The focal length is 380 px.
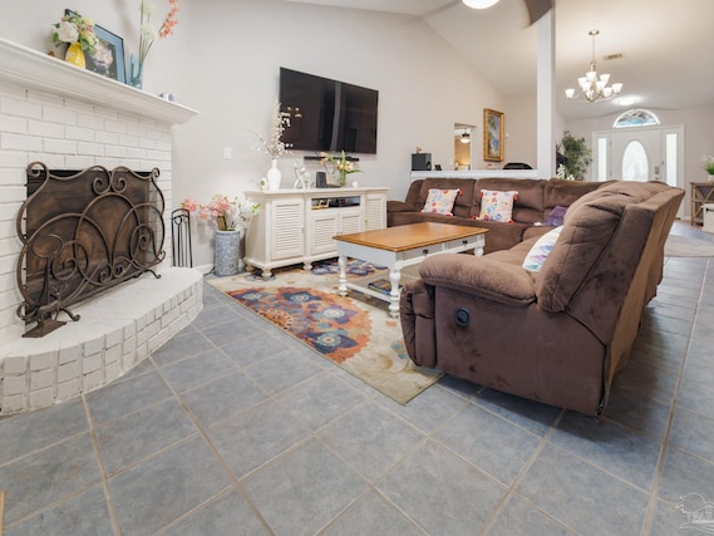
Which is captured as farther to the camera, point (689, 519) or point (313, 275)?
point (313, 275)

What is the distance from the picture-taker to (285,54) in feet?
13.1

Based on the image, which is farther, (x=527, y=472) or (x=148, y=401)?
(x=148, y=401)

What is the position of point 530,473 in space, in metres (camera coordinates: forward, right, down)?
(1.23, 0.55, 0.65)

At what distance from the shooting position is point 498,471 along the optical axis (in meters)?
1.24

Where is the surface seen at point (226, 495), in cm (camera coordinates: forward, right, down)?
(111, -38, 67)

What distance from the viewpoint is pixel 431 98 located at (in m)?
5.95

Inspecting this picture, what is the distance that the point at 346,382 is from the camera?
1.77 m

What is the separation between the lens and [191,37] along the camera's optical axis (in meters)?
3.29

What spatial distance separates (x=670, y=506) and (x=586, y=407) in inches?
13.5

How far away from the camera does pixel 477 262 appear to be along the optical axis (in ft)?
5.16

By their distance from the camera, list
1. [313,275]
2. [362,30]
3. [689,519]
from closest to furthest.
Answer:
[689,519], [313,275], [362,30]

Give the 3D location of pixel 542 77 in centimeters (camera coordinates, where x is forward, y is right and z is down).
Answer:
(445, 212, -218)

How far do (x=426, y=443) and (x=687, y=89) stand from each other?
29.6ft

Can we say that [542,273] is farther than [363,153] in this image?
No

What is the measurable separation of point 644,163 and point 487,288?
9780mm

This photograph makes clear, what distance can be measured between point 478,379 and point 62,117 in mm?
2279

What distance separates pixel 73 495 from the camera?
1.09 meters

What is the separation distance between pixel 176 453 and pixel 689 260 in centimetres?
531

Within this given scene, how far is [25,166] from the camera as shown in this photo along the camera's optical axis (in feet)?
5.29

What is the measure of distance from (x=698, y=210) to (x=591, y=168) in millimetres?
2500

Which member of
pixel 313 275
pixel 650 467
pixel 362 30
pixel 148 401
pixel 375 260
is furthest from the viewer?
pixel 362 30

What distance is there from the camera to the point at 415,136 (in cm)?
578
